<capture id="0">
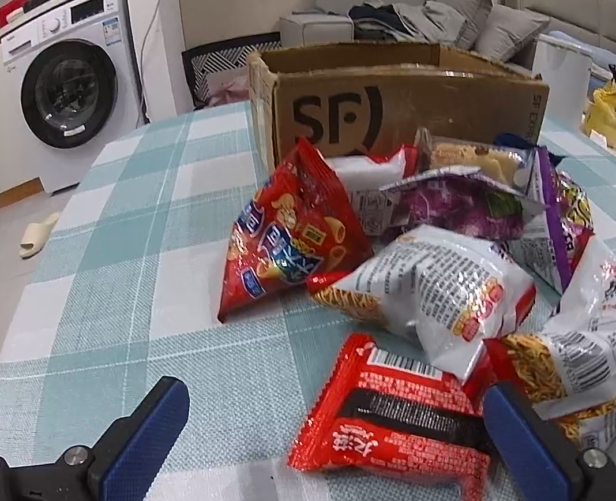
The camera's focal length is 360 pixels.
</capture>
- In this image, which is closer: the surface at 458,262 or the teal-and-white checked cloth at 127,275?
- The surface at 458,262.
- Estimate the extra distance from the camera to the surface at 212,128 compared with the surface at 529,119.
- Something like 0.260 m.
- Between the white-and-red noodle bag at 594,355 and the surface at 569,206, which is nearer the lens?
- It looks like the white-and-red noodle bag at 594,355 is nearer.
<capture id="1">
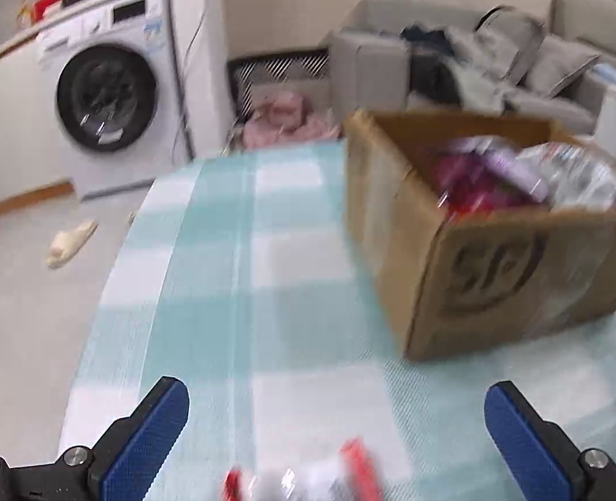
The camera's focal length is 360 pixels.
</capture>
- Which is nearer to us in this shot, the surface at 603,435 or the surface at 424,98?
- The surface at 603,435, it seems.
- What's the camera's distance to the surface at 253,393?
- It's roughly 0.237 m from the lens.
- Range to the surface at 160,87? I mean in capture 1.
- Estimated at 1.476 m.
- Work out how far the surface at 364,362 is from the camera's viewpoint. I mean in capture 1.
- I'd say 0.252 m.
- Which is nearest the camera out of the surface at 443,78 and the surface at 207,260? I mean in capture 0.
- The surface at 443,78 sits closer.
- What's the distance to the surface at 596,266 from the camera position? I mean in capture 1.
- The surface at 596,266 sits about 0.191 m away.
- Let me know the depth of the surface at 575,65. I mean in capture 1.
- I'd say 1.406 m.
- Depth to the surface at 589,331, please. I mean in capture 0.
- It's about 0.110 m away.
